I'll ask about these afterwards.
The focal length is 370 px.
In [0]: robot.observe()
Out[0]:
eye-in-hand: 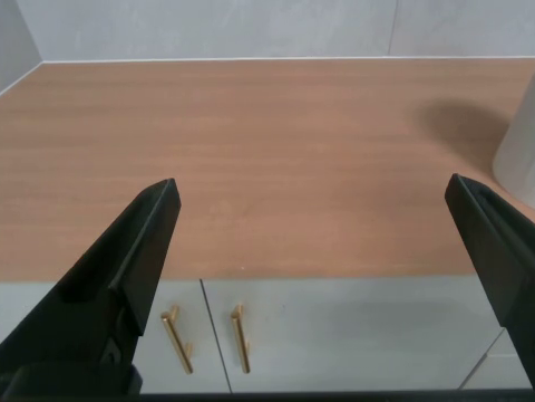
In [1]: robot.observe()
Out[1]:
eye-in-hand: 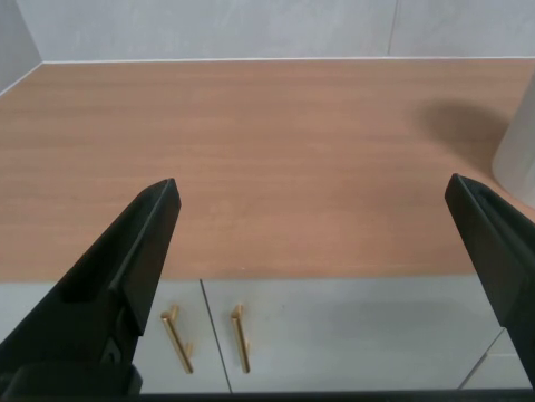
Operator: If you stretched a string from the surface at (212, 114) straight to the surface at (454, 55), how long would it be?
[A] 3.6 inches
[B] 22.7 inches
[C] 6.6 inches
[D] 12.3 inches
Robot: [B]
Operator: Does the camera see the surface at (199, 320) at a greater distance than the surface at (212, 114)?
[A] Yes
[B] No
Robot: [B]
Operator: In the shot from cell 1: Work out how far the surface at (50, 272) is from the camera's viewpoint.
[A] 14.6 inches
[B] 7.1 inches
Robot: [A]
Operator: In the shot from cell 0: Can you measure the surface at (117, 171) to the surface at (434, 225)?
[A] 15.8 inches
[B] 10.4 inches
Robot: [A]
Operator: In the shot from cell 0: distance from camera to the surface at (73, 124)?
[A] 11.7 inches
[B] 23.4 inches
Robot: [B]
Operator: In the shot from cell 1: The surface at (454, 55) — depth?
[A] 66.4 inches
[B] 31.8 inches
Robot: [B]
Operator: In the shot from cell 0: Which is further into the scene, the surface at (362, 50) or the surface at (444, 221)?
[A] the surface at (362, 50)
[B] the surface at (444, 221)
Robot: [A]
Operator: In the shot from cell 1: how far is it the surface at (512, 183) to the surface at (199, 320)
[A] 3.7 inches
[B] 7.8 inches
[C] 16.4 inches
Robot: [C]
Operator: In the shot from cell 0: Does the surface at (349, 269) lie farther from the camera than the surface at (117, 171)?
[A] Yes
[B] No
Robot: [B]
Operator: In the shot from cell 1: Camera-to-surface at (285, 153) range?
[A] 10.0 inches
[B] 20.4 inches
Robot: [B]
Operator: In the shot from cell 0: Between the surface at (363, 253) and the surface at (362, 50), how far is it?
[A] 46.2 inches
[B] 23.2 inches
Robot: [B]
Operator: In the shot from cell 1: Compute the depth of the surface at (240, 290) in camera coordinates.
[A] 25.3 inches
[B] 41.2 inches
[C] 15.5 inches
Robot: [C]
